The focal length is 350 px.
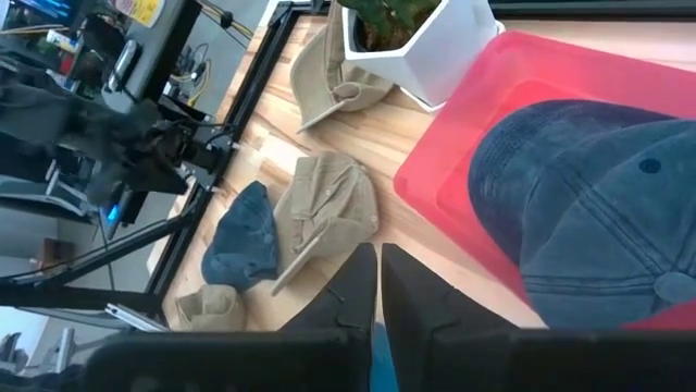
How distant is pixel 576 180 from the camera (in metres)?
0.230

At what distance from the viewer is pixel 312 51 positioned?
1.920ft

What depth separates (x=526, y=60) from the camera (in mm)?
342

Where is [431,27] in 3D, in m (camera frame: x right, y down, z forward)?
(0.075, -0.147, 0.302)

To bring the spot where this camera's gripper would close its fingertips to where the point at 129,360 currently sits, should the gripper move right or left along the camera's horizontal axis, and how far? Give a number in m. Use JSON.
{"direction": "left", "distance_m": 0.032}

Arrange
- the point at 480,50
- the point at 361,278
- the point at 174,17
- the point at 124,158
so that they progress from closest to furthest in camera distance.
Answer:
1. the point at 361,278
2. the point at 480,50
3. the point at 124,158
4. the point at 174,17

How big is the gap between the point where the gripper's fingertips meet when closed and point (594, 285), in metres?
0.166

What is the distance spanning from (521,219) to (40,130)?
1.645ft

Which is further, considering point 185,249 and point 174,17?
point 174,17

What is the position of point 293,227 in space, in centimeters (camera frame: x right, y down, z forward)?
(-7.9, 4.3, 54.3)

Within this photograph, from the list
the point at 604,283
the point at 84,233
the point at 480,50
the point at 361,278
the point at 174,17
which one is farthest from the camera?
the point at 84,233

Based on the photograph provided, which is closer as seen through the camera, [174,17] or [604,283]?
[604,283]

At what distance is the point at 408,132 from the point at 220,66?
343.2 centimetres

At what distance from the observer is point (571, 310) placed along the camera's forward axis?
21.7 centimetres

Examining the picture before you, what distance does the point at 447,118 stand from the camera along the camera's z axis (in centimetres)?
35.8

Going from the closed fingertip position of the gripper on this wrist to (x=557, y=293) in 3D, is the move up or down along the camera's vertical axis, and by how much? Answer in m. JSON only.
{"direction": "down", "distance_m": 0.041}

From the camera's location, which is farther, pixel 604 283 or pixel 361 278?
pixel 604 283

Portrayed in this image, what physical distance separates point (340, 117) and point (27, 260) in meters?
5.817

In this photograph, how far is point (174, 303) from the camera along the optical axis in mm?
777

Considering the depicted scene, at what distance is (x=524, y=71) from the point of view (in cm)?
35.8

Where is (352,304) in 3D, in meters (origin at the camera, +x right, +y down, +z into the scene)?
(0.002, 0.020, 0.067)

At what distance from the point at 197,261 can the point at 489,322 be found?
782 millimetres

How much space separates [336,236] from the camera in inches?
16.60

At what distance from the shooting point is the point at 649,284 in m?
0.188

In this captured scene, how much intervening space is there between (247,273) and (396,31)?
423mm

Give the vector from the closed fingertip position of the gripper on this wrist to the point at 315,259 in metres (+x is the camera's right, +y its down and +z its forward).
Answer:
(-0.052, 0.070, 0.403)

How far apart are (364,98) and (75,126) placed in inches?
14.94
